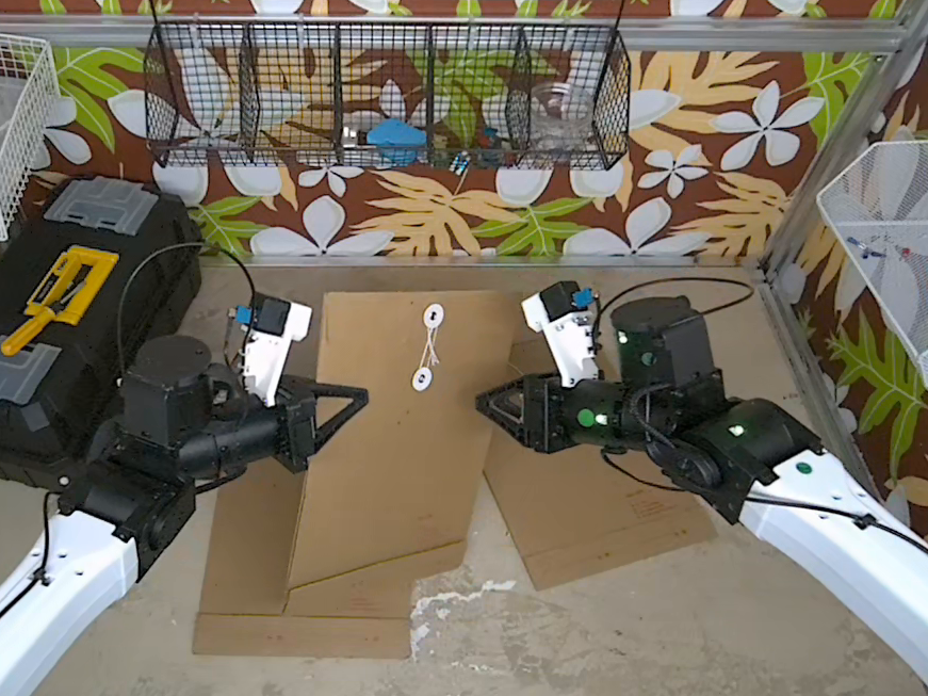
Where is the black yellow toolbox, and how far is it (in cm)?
(4, 389), 85.7 cm
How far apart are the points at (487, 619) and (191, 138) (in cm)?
74.8
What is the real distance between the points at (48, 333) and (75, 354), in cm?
4.2
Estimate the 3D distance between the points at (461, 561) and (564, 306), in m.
0.370
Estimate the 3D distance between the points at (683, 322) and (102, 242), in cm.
73.7
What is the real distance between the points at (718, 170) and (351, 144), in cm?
56.1
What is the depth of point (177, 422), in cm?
57.6
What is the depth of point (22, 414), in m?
0.846
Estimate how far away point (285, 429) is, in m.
0.650
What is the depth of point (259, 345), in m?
0.663
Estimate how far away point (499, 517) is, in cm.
96.1
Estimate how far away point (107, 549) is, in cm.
53.3
